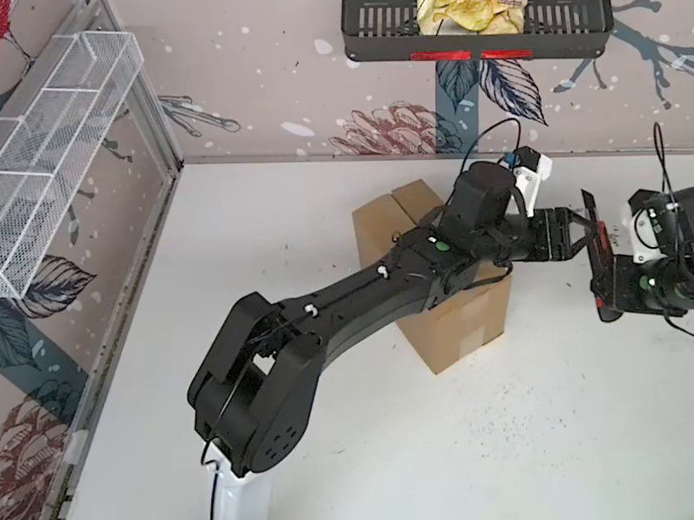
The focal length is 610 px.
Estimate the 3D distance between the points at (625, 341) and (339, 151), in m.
0.67
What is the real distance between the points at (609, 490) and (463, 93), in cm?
72.6
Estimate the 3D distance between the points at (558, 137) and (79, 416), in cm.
97.8
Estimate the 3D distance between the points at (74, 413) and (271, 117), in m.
0.62
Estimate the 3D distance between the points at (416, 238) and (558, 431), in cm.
40.5
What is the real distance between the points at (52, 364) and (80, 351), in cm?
7.2
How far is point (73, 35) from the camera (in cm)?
90.7
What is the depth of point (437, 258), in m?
0.66
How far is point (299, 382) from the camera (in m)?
0.48
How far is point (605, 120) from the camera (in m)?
1.22
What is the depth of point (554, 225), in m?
0.76
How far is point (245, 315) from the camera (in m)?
0.52
